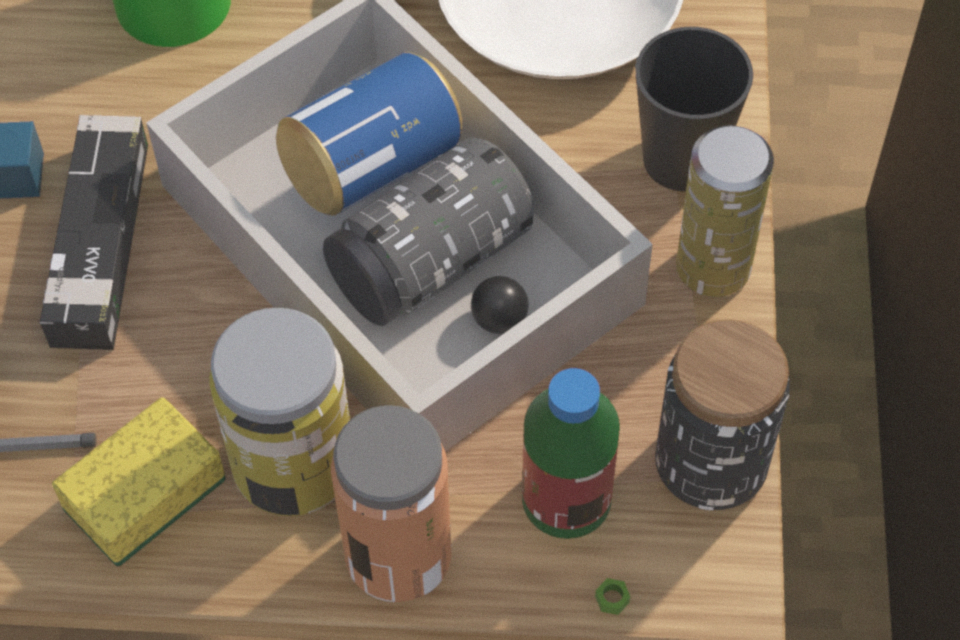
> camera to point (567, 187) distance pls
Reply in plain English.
Estimated at 1.28 meters.
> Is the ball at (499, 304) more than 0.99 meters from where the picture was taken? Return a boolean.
true
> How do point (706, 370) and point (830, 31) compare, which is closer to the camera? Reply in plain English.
Should be point (706, 370).
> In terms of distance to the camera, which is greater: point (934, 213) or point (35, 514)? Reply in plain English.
My answer is point (934, 213).
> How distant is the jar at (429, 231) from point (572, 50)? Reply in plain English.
Somewhere around 0.25 meters.
